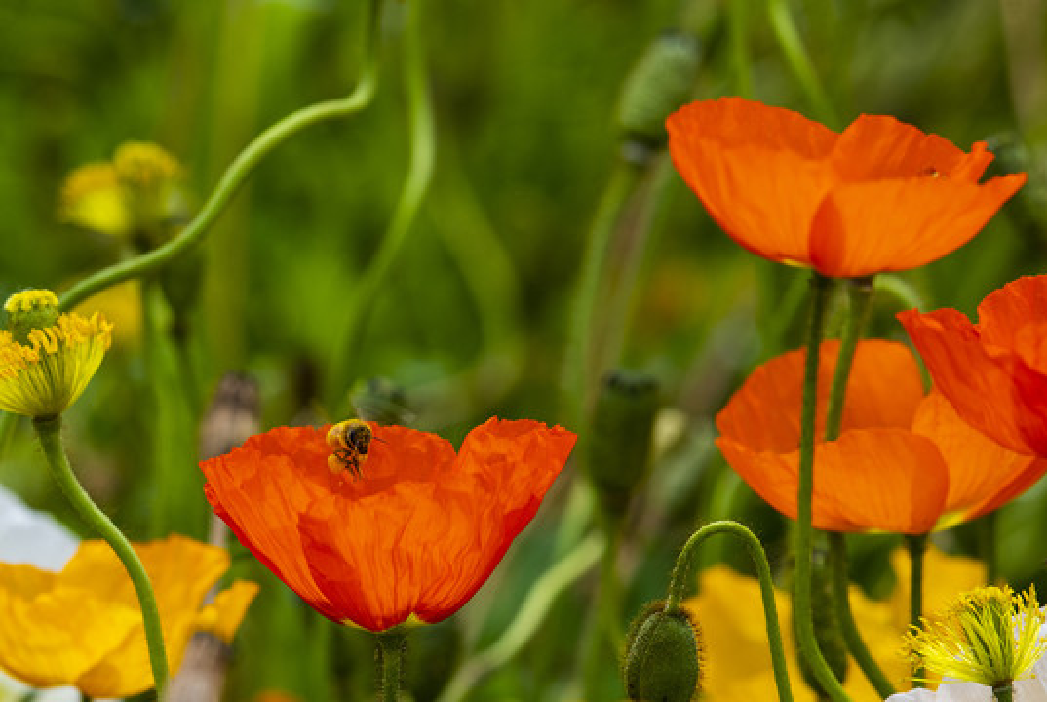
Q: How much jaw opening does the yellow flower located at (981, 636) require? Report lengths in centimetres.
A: 2.1 cm.
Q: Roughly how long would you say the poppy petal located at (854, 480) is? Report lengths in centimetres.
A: 3.8 cm.
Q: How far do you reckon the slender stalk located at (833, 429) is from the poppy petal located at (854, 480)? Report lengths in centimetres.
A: 1.8 cm.
